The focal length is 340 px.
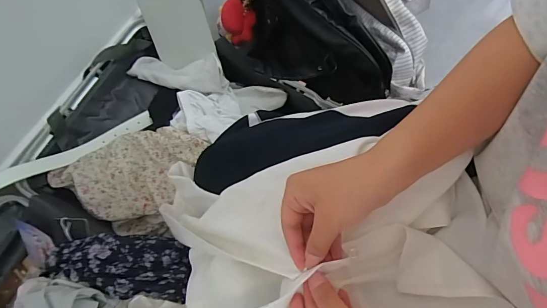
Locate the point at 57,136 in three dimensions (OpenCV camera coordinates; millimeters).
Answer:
(-396, -33, 637)

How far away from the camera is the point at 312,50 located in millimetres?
683

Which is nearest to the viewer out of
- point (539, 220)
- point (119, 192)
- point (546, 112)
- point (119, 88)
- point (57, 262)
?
point (539, 220)

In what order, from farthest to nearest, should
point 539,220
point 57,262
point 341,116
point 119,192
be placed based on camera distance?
point 119,192, point 57,262, point 341,116, point 539,220

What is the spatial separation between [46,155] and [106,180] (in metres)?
0.11

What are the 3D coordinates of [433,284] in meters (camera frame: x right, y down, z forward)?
(0.147, 0.120, 0.311)

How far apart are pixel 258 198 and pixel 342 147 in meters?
0.10

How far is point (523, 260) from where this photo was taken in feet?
0.74

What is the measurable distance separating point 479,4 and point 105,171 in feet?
2.91

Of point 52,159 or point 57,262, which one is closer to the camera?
point 57,262

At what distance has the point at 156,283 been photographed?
0.49 meters

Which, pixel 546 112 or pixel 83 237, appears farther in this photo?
pixel 83 237

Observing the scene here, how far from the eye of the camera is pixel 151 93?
2.347 ft

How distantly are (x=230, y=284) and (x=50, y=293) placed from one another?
0.27m

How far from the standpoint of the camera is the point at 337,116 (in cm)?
41.1

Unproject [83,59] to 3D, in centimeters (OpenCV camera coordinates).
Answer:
(-45.7, -22.7, 83.0)

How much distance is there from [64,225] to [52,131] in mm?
181

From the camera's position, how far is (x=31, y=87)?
816 mm

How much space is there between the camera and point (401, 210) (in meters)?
0.31

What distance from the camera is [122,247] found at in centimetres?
50.6

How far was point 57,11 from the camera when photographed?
0.71 m

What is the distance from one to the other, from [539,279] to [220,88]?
541mm

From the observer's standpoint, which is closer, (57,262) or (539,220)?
(539,220)
